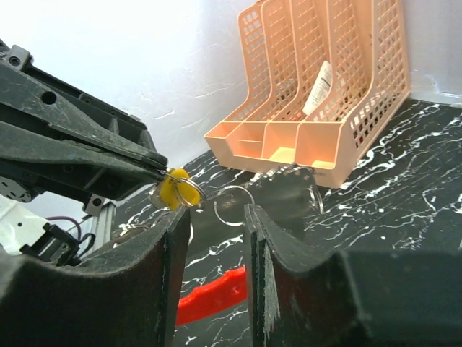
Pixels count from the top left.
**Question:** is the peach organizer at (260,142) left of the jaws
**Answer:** nope

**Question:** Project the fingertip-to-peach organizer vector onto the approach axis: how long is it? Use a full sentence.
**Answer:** Moving straight along its axis, the tool tip reaches the level of the peach organizer after 33.9 cm.

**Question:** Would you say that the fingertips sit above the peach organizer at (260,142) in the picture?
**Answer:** Nope.

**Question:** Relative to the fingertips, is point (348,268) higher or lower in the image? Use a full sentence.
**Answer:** Point (348,268) is lower in the image.

